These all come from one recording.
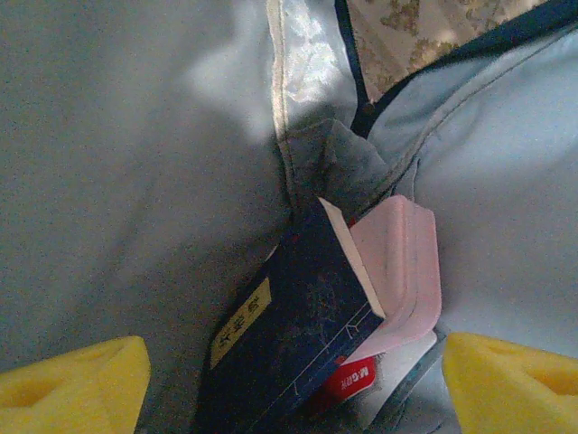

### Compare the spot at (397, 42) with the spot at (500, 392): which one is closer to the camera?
the spot at (500, 392)

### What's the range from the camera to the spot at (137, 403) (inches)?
3.5 inches

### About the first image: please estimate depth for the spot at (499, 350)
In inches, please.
3.1 inches

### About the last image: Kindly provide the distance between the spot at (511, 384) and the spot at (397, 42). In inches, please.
17.5 inches

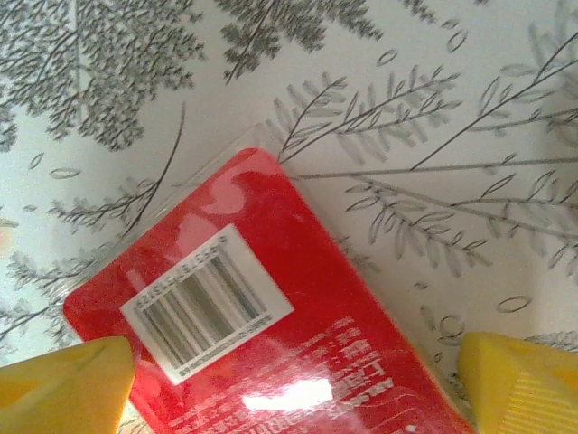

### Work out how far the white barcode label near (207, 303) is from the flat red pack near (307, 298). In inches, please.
1.0 inches

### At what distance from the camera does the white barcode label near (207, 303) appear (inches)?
3.6 inches

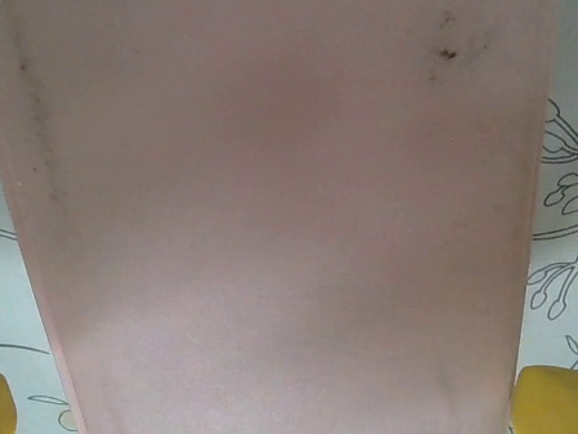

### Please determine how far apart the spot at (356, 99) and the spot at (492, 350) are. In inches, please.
2.2 inches

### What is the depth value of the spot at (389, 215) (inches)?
3.3 inches

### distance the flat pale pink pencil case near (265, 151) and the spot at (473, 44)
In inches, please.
1.3 inches

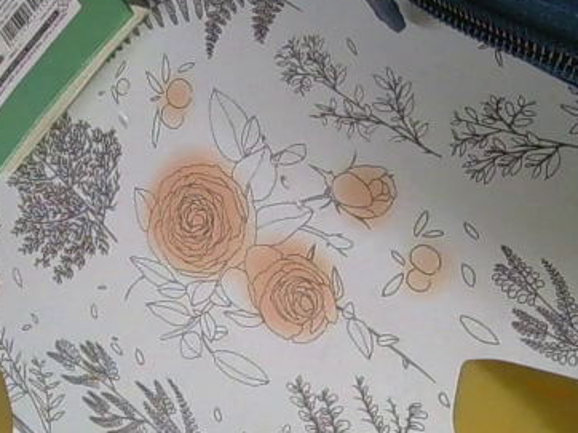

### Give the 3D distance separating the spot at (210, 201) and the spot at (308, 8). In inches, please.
2.8 inches

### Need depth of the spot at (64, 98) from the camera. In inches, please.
8.5 inches

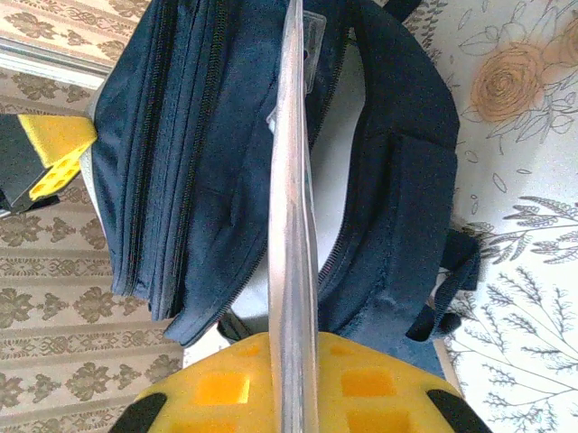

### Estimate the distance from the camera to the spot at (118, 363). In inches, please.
27.0 inches

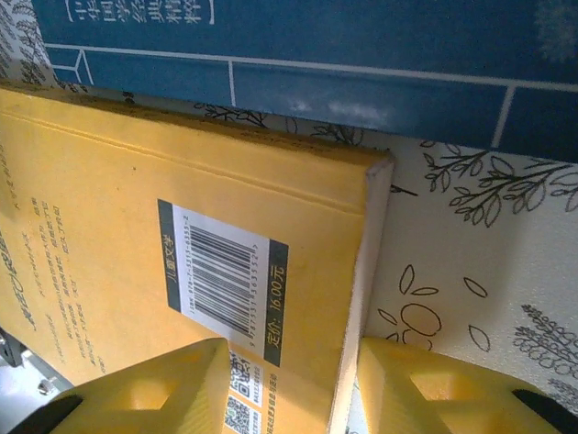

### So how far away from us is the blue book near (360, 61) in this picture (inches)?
2.2 inches

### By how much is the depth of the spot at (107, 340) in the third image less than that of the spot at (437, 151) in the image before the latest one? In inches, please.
3.2 inches

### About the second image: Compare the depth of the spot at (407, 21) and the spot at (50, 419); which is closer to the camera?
the spot at (50, 419)

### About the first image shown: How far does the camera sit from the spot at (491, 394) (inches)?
2.9 inches

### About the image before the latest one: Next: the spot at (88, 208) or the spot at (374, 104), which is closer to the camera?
the spot at (374, 104)

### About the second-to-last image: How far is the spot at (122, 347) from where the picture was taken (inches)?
27.3 inches

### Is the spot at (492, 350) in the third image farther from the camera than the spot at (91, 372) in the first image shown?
yes

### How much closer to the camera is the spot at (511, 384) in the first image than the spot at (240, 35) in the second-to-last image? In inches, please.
4.6 inches

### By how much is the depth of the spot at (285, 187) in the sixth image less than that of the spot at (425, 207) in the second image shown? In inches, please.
0.9 inches

